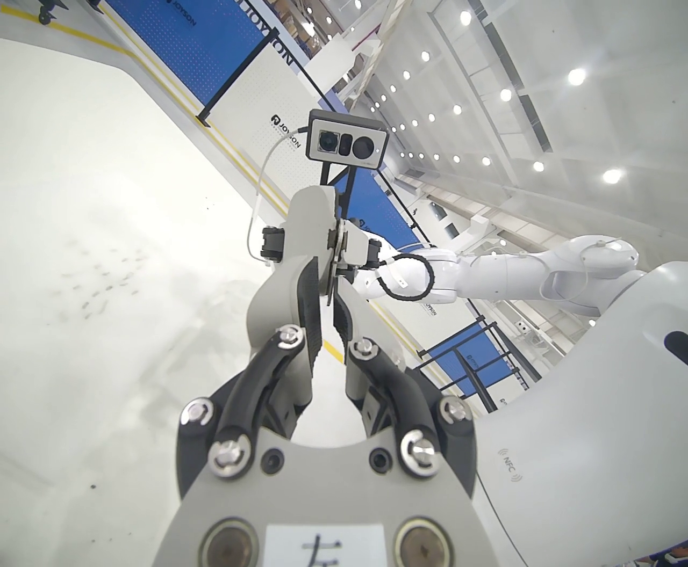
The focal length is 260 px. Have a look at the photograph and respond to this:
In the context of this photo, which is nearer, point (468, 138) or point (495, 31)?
point (495, 31)

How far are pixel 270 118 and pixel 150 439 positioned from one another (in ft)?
10.416

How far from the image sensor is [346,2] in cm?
658.3

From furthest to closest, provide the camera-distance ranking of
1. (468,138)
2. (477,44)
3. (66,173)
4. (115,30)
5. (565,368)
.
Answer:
(468,138) > (477,44) > (115,30) > (565,368) > (66,173)

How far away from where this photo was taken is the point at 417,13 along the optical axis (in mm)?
5832

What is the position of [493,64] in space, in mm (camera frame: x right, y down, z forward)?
(3807, -5254, 5717)

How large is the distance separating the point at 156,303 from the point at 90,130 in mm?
279

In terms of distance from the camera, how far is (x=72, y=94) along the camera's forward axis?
0.326m

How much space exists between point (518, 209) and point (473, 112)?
9.607 ft

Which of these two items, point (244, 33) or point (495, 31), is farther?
point (495, 31)

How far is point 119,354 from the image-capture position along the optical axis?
213 mm

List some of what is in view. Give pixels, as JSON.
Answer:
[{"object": "small metal key", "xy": [336, 245]}]

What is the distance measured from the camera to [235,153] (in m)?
2.890

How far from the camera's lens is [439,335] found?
4.320m

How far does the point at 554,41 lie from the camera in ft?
14.880

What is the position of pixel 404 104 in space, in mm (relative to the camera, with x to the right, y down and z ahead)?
(2051, -5234, 7311)

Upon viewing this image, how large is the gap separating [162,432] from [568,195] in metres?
9.302

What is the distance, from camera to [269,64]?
2.421 metres
